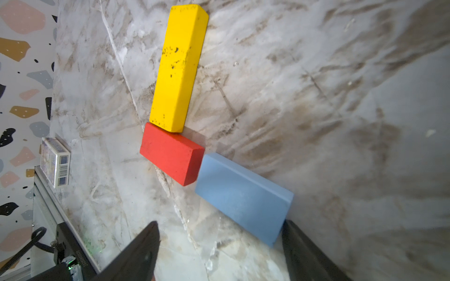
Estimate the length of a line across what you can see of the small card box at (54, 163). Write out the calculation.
Physical size ~ 9.0 cm
Edges: (54, 188), (56, 138)
Size in the image = sqrt((56 - 54)**2 + (188 - 138)**2) = 50 px
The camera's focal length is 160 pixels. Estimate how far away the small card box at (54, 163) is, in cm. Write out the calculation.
Distance = focal length * physical size / size in the image = 160 * 9.0 / 50 = 28.8 cm
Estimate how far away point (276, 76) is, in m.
0.10
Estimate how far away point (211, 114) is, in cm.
12.4
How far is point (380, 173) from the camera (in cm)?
7.5
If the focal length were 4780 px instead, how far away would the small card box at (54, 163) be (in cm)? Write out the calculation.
Distance = focal length * physical size / size in the image = 4780 * 9.0 / 50 = 860.4 cm
